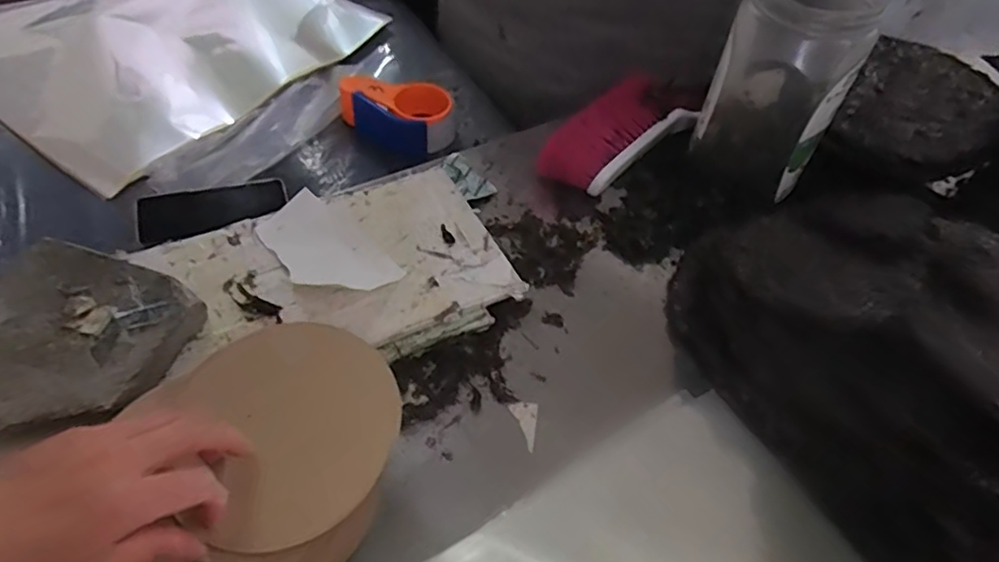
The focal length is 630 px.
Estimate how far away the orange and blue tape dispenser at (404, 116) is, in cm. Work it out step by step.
Edge pixels: (340, 112), (454, 124)
True span across the line of sight ≈ 14.7 cm
Span in the image = √((454 - 340)² + (124 - 112)²) = 115 px
Depth = focal length · true span / span in the image = 630 · 14.7 / 115 = 80.5 cm
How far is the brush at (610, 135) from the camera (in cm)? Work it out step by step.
Edge pixels: (566, 184), (701, 87)
True span across the line of sight ≈ 18.0 cm
Span in the image = √((701 - 566)² + (184 - 87)²) = 166 px
Depth = focal length · true span / span in the image = 630 · 18.0 / 166 = 68.3 cm
